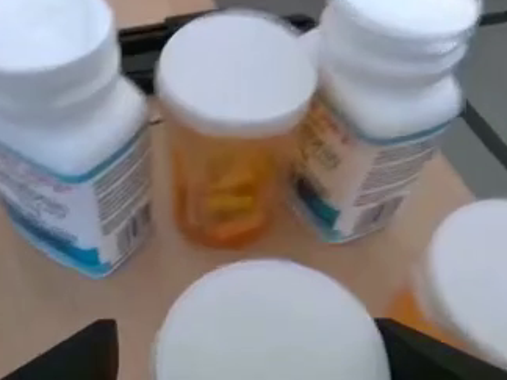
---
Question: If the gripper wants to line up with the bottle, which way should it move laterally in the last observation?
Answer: Left.

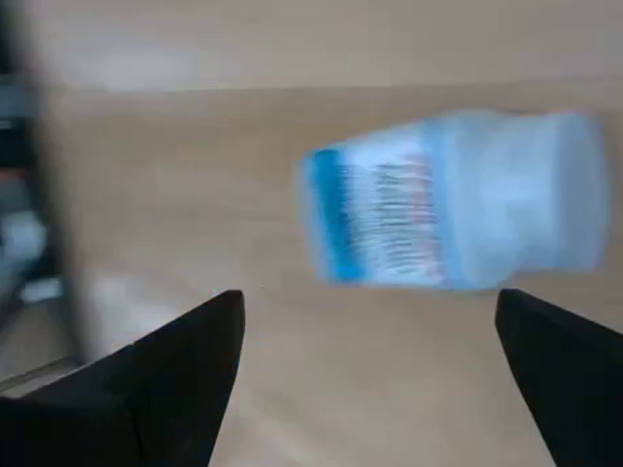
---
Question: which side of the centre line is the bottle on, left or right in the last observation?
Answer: Right.

